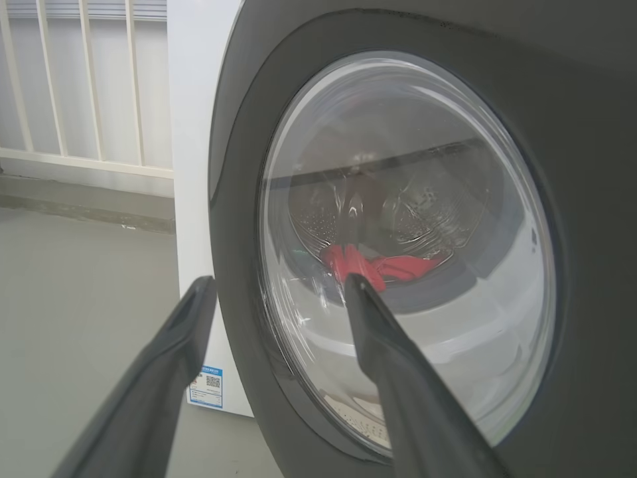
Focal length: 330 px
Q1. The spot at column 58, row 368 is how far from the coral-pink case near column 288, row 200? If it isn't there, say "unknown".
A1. unknown

Q2. Camera distance of the white railing? If it isn't there, say "unknown".
A2. around 4.3 feet

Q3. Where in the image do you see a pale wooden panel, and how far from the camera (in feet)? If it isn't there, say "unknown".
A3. unknown

